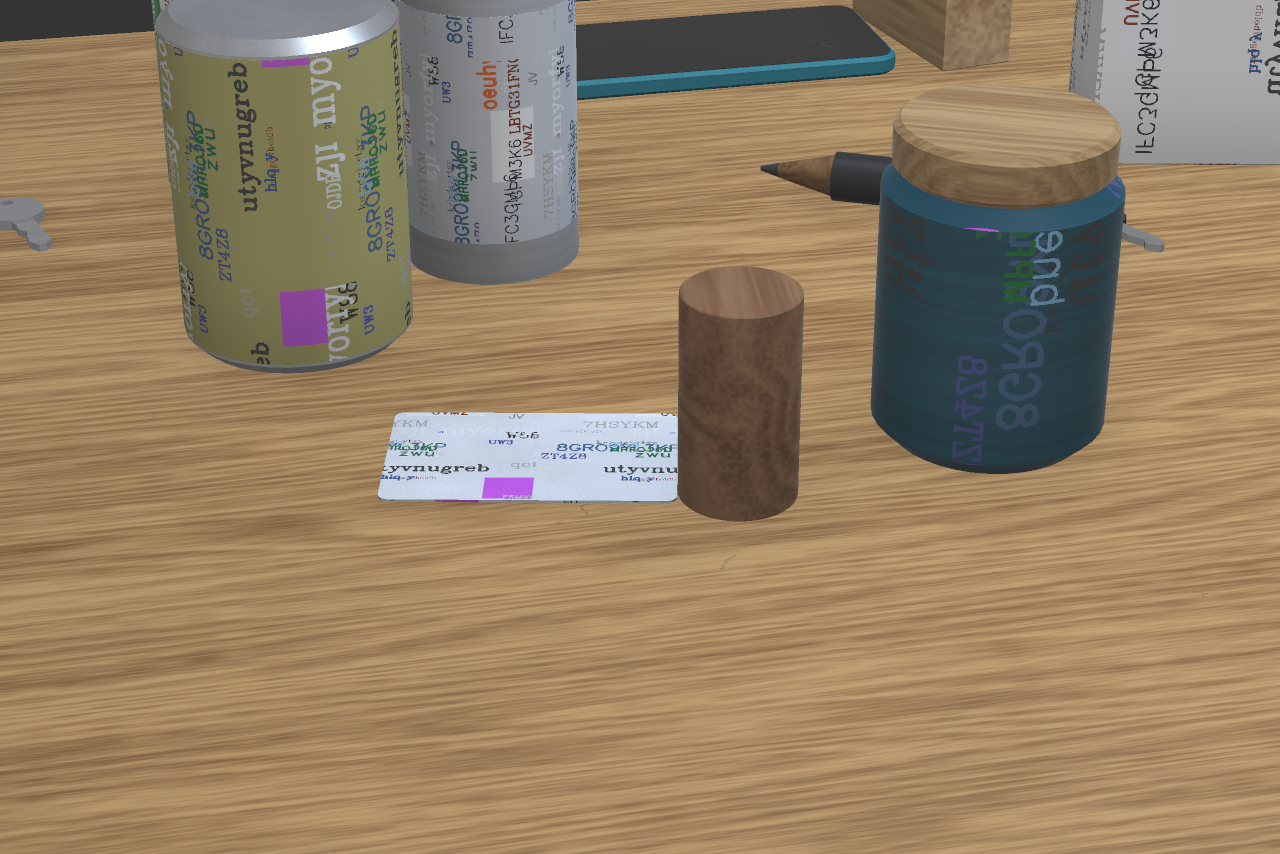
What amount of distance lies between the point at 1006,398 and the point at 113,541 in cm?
25.4

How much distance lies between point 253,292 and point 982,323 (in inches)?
8.94

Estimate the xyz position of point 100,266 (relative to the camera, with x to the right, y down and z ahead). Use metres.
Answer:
(-0.186, -0.055, 0.863)

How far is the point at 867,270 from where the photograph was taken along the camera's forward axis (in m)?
0.858

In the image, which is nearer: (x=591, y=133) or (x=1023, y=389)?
(x=1023, y=389)

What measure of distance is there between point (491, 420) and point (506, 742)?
0.552 ft

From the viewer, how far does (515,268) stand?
0.847 m

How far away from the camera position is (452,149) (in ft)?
2.715

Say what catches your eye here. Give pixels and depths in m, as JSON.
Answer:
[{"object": "card", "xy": [531, 458], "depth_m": 0.738}, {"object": "phone", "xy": [726, 51], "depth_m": 1.033}]

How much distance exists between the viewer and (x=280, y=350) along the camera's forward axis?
30.76 inches

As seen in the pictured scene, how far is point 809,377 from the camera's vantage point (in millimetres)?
786

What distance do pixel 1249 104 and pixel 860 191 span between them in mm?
154

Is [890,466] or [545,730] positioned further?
[890,466]

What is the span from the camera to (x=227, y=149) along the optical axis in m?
0.752

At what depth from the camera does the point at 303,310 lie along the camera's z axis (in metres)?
0.775

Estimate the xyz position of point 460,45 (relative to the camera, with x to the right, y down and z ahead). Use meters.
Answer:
(-0.058, -0.123, 0.810)

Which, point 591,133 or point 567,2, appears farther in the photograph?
point 591,133

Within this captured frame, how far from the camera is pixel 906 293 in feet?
2.338
